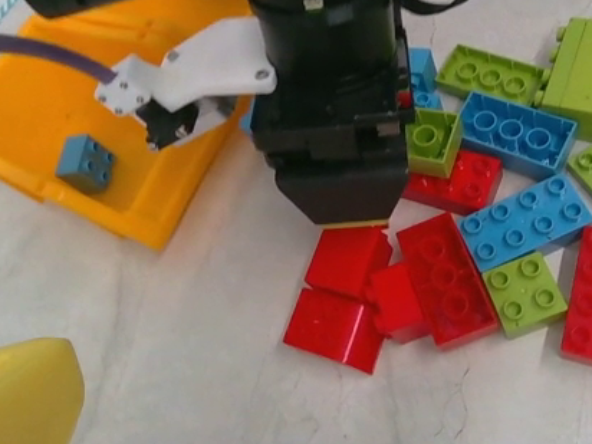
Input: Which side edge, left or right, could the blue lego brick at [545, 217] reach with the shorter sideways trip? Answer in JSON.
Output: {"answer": "right"}
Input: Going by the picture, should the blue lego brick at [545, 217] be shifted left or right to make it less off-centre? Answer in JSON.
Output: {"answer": "left"}
